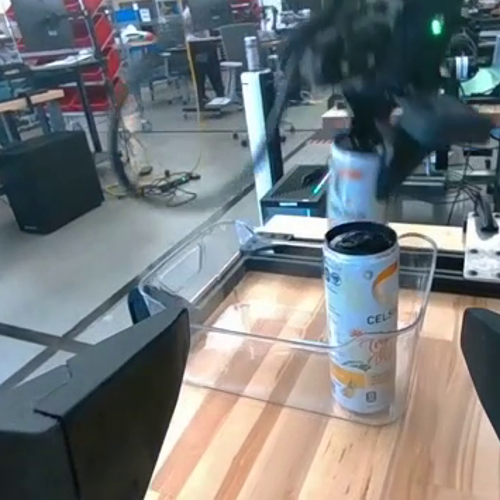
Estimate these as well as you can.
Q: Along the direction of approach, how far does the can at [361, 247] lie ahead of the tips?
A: Something like 21.7 cm.
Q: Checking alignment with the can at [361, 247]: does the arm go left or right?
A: Right!
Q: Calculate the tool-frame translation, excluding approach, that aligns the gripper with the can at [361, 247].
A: It's 4.1 cm to the right and 5.6 cm down.
